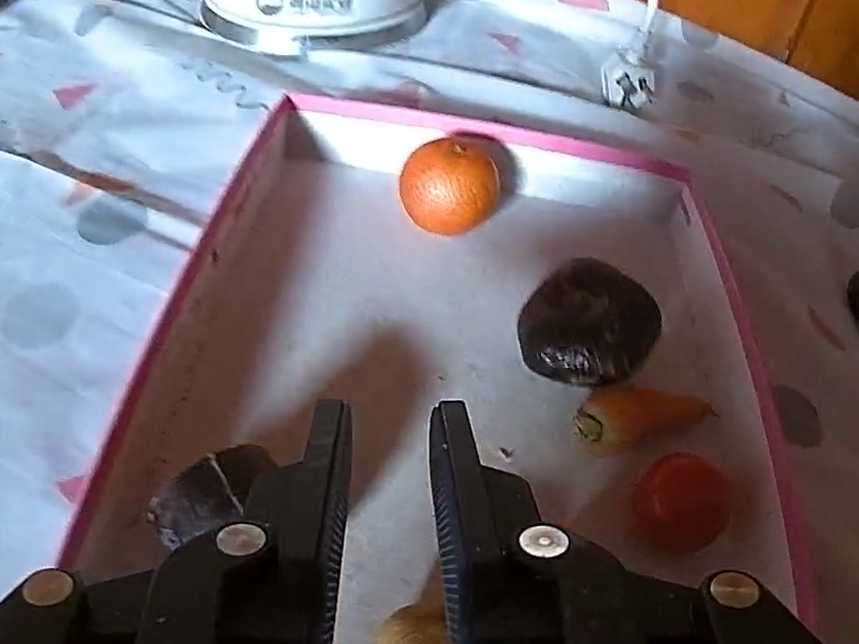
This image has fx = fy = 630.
what's the camera-frame offset from the mandarin @ [450, 186] to the small carrot @ [643, 416] (left/right, up/down, forward/back)?

Right 5.4 centimeters, down 7.4 centimeters and back 5.6 centimeters.

Moving the red tomato @ [681, 501] toward the mandarin: is that a move to the left or to the right in this view?

Left.

Judging by depth from the camera, is the red tomato @ [681, 501] closer or farther than the mandarin?

Closer.

